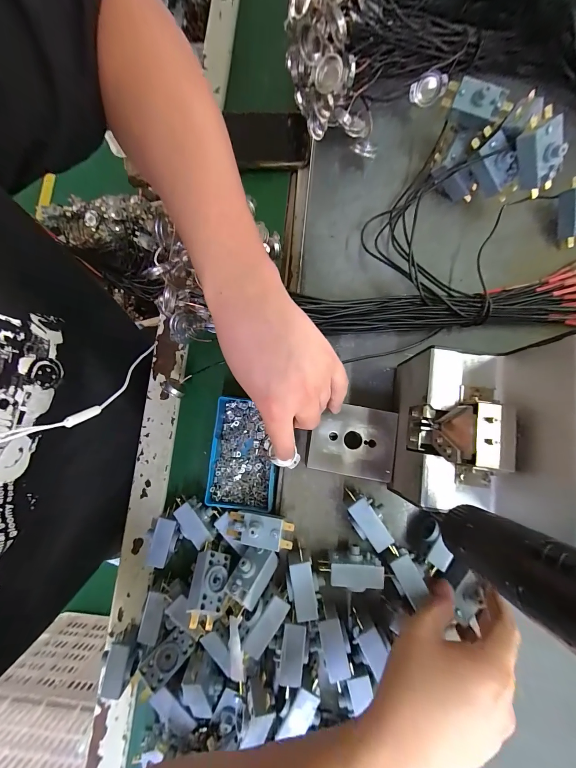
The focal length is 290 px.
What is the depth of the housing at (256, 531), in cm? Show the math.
Edges: (226, 527), (293, 537)
Real size ≈ 6.4 cm
Apparent size = sqrt((293 - 226)^2 + (537 - 527)^2) = 68 px
Depth = focal length * real size / apparent size = 290 * 6.4 / 68 = 27.3 cm
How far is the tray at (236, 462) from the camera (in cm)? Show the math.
Edges: (249, 399), (235, 509)
Real size ≈ 12.3 cm
Apparent size = sqrt((249 - 235)^2 + (509 - 399)^2) = 111 px
Depth = focal length * real size / apparent size = 290 * 12.3 / 111 = 32.1 cm
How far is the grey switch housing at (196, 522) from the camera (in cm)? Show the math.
Edges: (182, 503), (202, 548)
Real size ≈ 5.2 cm
Apparent size = sqrt((202 - 182)^2 + (548 - 503)^2) = 49 px
Depth = focal length * real size / apparent size = 290 * 5.2 / 49 = 30.8 cm
